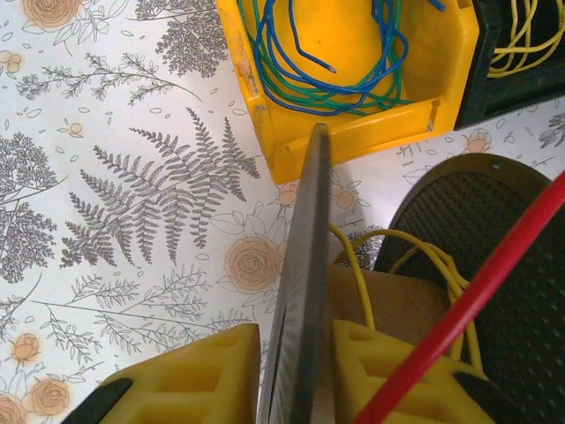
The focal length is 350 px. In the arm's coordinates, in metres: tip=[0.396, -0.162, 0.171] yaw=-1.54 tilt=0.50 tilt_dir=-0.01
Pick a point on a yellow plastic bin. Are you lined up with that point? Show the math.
Yellow plastic bin: at (338, 31)
Where the gripper would land: (286, 269)
Error right in the image ≈ 0.039 m
Error up in the image ≈ 0.169 m
Image right, in the arm's axes = (cos(yaw), sin(yaw)) = (cos(-1.54), sin(-1.54)) = (0.031, -1.000)
Image up, in the arm's axes = (-sin(yaw), cos(yaw)) = (1.000, 0.031)
Move = error right × image right + error up × image up = 0.039 × (0.031, -1.000) + 0.169 × (1.000, 0.031) = (0.170, -0.034) m
Goal = tip + move = (0.396, -0.162) + (0.170, -0.034) = (0.566, -0.196) m
Length of the move = √(0.170² + (-0.034)²) = 0.173 m
Lined up (within 0.02 m)? 0.173 ≥ 0.02, so no
